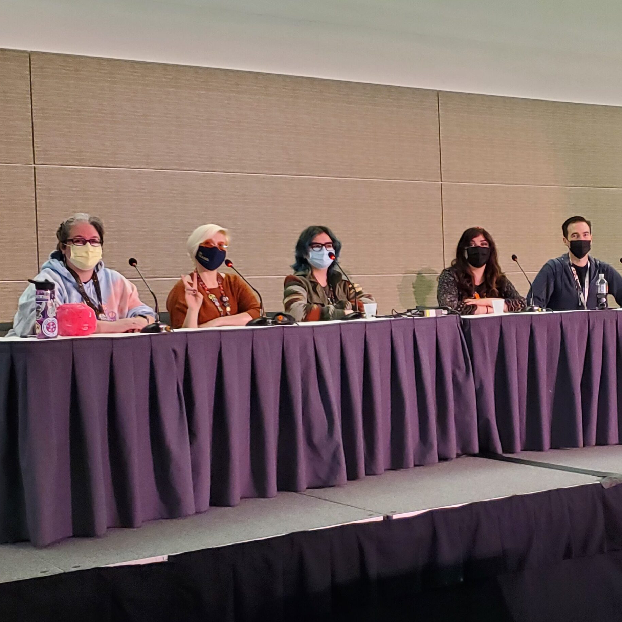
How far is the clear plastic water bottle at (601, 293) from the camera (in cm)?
365.6
